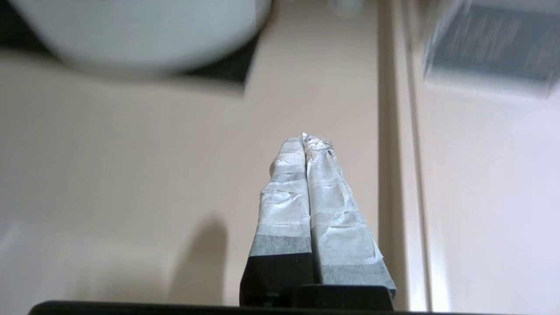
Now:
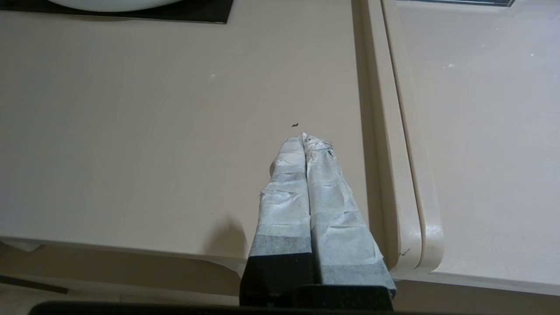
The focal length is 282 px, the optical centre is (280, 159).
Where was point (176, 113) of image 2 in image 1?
[183, 218]
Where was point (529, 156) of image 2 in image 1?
out of view
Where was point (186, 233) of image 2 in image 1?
out of view
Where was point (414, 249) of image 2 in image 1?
out of view
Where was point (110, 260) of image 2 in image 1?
out of view
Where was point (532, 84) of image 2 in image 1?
out of view
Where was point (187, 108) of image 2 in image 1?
[196, 213]
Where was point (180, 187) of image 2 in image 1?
hidden
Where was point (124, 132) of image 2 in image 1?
[129, 237]
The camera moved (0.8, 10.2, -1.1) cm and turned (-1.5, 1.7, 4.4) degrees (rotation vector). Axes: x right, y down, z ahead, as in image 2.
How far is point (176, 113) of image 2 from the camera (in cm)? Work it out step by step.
Match in image 1: (183, 218)
Lens distortion: small
With the camera's turn undone = (183, 218) rotated by (1.5, -1.7, -4.4) degrees = (179, 219)
Disparity in y = 219 - 113 = 106 px
Pixels from centre = 219 - 159 = 60 px
Depth = (focal length · move down - pixels from centre · move ahead) / disparity = (282 · 10.2 - 60 · (-1.1)) / 106 = (2876.4 - (-66)) / 106 = 2942.4 / 106 = 27.8 cm
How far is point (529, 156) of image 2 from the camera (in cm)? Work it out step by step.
Match in image 1: out of view, so can't triangulate
Depth ≈ 24.4 cm
